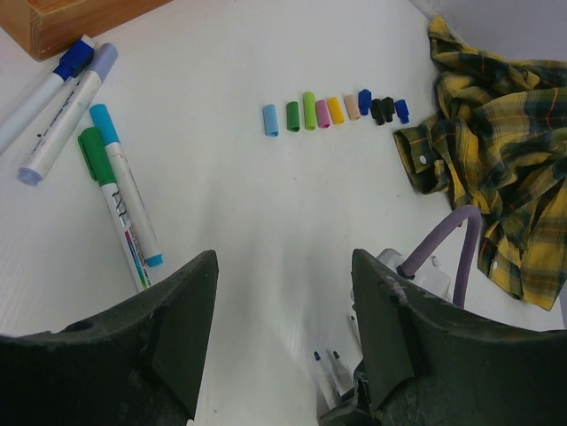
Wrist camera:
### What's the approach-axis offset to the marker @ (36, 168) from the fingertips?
77mm

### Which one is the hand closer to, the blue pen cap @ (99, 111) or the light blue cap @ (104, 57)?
the blue pen cap

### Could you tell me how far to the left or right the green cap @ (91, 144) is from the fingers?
left: 132mm

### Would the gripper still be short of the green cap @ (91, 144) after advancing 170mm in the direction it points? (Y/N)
N

